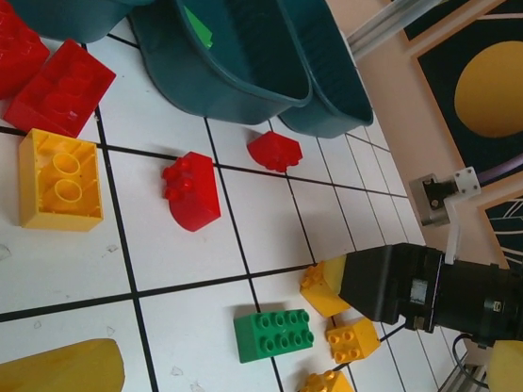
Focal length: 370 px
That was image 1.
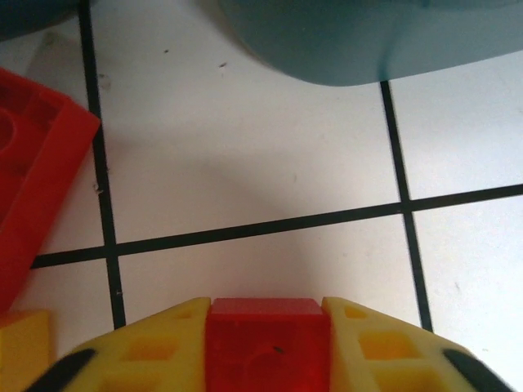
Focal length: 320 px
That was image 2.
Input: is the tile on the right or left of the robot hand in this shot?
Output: right
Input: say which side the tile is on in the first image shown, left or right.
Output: left
